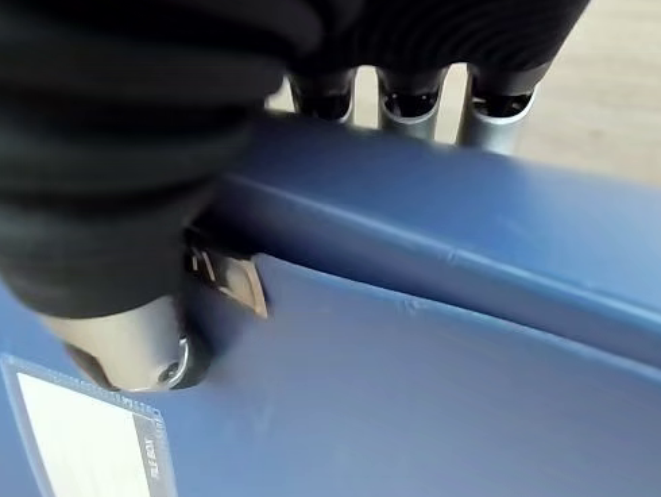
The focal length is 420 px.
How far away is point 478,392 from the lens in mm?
87

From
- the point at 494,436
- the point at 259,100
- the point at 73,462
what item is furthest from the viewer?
the point at 73,462

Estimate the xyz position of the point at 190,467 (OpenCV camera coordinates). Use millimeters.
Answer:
(-41, 64, 118)

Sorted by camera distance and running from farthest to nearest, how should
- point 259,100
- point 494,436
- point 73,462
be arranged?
1. point 73,462
2. point 494,436
3. point 259,100

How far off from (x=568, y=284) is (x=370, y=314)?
3.5 centimetres

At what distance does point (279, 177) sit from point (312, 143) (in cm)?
1.3

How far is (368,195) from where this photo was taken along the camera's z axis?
0.273 feet

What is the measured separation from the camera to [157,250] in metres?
0.07

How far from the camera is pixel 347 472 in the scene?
10.2 centimetres

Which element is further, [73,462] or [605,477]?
[73,462]

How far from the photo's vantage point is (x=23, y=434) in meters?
0.13

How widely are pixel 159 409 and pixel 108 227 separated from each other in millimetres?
68

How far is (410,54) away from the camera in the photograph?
3.38 inches

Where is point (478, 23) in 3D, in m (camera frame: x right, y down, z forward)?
(0.024, -0.036, 0.075)

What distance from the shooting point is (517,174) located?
0.301 ft

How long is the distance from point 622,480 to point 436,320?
0.05 metres

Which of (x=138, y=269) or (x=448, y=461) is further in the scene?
(x=448, y=461)

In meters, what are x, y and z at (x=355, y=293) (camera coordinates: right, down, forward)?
(0.005, 0.009, 0.085)

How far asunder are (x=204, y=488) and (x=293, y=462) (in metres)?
0.04

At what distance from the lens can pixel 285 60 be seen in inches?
2.62

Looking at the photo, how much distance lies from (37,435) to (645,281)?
6.64 inches

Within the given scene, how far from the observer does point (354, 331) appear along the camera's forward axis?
0.09 metres
